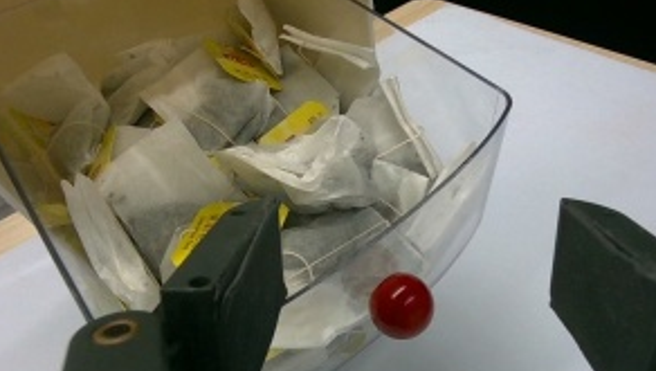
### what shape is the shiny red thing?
round, like a ball

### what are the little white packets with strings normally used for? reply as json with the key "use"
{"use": "making tea"}

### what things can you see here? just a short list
tea bags, clear bin, red ball-shaped knob, white table, dark gripper fingers

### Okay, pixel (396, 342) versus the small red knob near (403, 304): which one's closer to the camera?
the small red knob near (403, 304)

